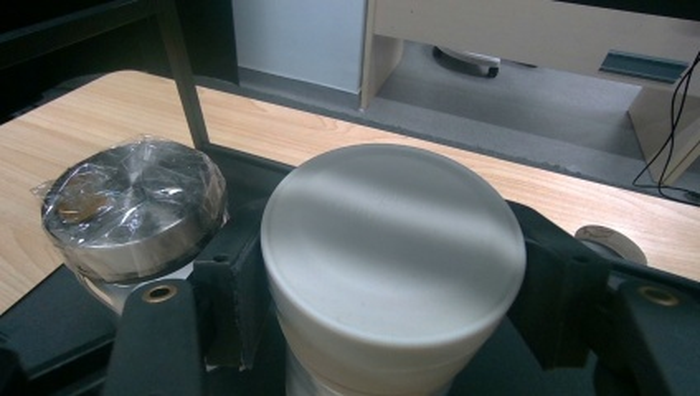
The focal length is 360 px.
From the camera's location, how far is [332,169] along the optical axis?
0.09 meters

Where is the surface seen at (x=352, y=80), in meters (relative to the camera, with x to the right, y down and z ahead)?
(0.014, -0.587, 1.785)

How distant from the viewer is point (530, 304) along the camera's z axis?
0.08 m

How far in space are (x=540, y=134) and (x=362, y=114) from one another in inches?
33.43

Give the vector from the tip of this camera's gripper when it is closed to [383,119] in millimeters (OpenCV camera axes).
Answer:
(155, -383, 1613)

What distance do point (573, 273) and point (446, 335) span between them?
0.094ft

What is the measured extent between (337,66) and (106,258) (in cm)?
177.9

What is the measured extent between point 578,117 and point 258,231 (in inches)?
84.91

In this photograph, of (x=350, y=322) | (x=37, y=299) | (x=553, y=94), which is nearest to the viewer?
(x=350, y=322)

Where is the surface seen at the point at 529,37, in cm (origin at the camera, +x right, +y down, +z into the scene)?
(65.7, -59.1, 130.8)

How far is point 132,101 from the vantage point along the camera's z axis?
18.31 inches

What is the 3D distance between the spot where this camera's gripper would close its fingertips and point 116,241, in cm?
9.5

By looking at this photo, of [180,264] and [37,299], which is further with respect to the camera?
[37,299]

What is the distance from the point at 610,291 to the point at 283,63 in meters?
2.02

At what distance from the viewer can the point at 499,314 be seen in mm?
67

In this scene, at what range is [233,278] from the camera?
0.07m

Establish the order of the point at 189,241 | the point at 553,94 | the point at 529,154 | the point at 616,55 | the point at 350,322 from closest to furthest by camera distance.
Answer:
1. the point at 350,322
2. the point at 189,241
3. the point at 616,55
4. the point at 529,154
5. the point at 553,94

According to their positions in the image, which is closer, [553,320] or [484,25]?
[553,320]

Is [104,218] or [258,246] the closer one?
[258,246]

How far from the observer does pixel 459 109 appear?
1.83m

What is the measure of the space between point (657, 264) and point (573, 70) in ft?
4.21

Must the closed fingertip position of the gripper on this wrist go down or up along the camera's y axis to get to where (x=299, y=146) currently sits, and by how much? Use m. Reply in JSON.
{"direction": "up", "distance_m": 0.065}

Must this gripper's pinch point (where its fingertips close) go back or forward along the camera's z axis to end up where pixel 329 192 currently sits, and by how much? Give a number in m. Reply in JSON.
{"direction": "back", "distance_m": 0.027}

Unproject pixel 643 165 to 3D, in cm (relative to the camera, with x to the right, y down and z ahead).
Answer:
(126.5, -14.0, 153.7)

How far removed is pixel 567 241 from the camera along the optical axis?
0.08m

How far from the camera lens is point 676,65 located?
46.27 inches

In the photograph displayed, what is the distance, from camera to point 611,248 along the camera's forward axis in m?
0.31
